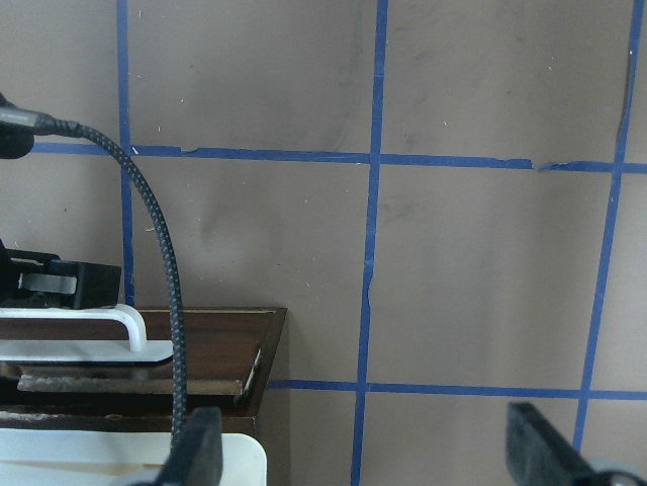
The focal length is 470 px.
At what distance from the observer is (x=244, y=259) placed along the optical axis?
47.7cm

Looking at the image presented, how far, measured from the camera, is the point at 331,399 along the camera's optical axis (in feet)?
1.652

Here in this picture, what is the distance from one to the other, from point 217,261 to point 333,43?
0.787 feet

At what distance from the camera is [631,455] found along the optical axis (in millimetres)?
513

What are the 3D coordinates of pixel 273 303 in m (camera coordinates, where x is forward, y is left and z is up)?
(0.485, 0.053, -0.060)

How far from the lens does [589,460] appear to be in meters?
0.514

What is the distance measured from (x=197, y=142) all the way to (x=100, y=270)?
0.660ft

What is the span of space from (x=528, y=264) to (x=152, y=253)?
38.1 cm

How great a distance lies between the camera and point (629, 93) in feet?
1.459

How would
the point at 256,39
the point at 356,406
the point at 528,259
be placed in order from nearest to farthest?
the point at 256,39 → the point at 528,259 → the point at 356,406

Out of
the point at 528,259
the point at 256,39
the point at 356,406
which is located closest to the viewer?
the point at 256,39

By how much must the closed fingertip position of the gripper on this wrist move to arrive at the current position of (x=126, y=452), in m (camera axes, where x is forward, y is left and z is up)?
(0.117, 0.130, -0.065)

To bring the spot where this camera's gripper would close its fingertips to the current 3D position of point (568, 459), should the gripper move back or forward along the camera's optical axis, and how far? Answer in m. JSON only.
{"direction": "back", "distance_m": 0.049}

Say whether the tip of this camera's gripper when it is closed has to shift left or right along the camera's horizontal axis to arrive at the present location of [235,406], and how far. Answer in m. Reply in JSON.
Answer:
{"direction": "left", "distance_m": 0.070}

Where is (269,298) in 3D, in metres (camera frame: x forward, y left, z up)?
(0.484, 0.057, -0.055)

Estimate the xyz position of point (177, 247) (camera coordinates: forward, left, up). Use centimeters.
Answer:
(47.5, 14.9, -0.3)

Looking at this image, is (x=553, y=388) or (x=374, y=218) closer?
(x=374, y=218)

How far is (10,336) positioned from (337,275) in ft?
0.931

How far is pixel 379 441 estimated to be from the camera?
512 millimetres

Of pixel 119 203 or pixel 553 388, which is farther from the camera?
pixel 553 388

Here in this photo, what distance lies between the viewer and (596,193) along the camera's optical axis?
0.462 meters

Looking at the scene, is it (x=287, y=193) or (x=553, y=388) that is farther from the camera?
(x=553, y=388)

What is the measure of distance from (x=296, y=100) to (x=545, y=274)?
0.304 metres

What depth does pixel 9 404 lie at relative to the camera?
0.967 feet

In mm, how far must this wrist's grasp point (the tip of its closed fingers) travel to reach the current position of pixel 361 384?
353

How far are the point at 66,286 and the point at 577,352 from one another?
479 mm

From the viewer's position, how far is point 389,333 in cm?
49.0
